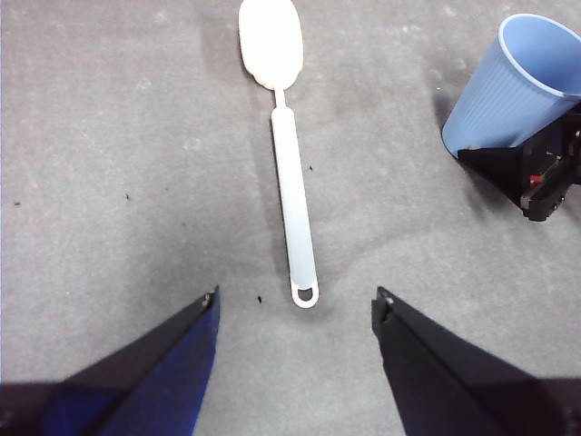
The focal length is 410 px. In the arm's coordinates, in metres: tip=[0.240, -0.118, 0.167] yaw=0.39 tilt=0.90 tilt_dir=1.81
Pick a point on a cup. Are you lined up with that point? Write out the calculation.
Cup: at (508, 91)
Spot straight below the gripper: (254, 380)
Offset right in the image: about 0.164 m
Offset up in the image: about 0.182 m
Image right, in the arm's axes = (cos(yaw), sin(yaw)) = (cos(0.39), sin(0.39)) = (0.925, 0.380)
Image up, in the arm's axes = (-sin(yaw), cos(yaw)) = (-0.380, 0.925)
Move = offset right * image right + offset up * image up = 0.164 * (0.925, 0.380) + 0.182 * (-0.380, 0.925) = (0.083, 0.231) m
Target = tip + move = (0.240, -0.118) + (0.083, 0.231) = (0.323, 0.113) m
Length of the move = sqrt(0.083^2 + 0.231^2) = 0.245 m
Lined up (within 0.02 m)? 0.245 >= 0.02, so no
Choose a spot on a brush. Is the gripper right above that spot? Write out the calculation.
Brush: at (292, 200)
Spot straight below the gripper: (254, 380)
Offset right in the image: about 0.021 m
Offset up in the image: about 0.124 m
Image right, in the arm's axes = (cos(yaw), sin(yaw)) = (cos(0.39), sin(0.39)) = (0.925, 0.380)
Image up, in the arm's axes = (-sin(yaw), cos(yaw)) = (-0.380, 0.925)
Move = offset right * image right + offset up * image up = 0.021 * (0.925, 0.380) + 0.124 * (-0.380, 0.925) = (-0.028, 0.123) m
Target = tip + move = (0.240, -0.118) + (-0.028, 0.123) = (0.212, 0.005) m
Length of the move = sqrt((-0.028)^2 + 0.123^2) = 0.126 m
Lined up (within 0.02 m)? 0.126 >= 0.02, so no
